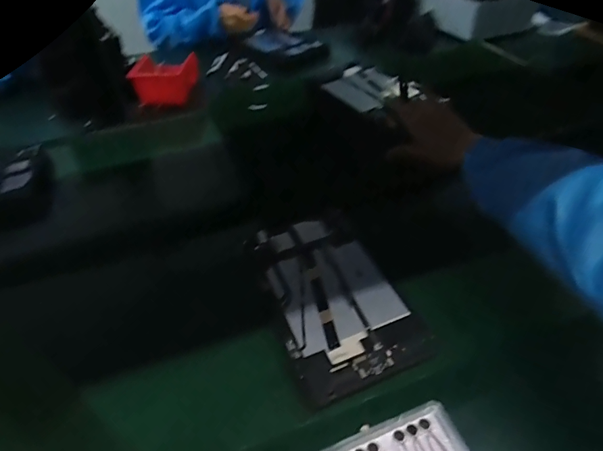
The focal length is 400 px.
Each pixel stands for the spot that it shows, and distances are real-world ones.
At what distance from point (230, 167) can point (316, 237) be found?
11.52 inches

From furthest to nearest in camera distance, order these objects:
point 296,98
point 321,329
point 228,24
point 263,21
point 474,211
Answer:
point 263,21, point 228,24, point 296,98, point 474,211, point 321,329

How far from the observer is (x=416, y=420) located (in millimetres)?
333

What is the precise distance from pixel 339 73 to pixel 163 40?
674 millimetres

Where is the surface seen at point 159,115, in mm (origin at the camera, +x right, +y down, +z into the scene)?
(-297, -231, 839)

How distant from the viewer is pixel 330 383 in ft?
1.301

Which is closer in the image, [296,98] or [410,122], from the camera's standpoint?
[410,122]

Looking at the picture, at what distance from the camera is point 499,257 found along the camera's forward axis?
1.729 ft

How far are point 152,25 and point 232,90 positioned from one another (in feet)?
1.620

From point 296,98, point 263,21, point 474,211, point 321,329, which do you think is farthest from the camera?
point 263,21

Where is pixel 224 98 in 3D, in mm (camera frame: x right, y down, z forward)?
(-161, -263, 831)

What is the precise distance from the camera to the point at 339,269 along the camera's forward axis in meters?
0.487

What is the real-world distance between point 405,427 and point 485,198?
0.367 m

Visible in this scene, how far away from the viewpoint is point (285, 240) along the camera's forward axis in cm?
53.1

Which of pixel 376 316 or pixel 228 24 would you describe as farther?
pixel 228 24

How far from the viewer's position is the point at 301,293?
18.52 inches

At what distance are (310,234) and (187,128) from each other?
44.5 cm

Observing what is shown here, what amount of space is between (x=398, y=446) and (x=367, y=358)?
97 millimetres

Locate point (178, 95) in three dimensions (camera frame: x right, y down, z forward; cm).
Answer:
(-25.5, -27.0, 83.1)

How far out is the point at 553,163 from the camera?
45.2 centimetres

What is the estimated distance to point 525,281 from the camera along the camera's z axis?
520 millimetres

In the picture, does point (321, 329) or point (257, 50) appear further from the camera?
point (257, 50)

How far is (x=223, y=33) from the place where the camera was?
1061mm
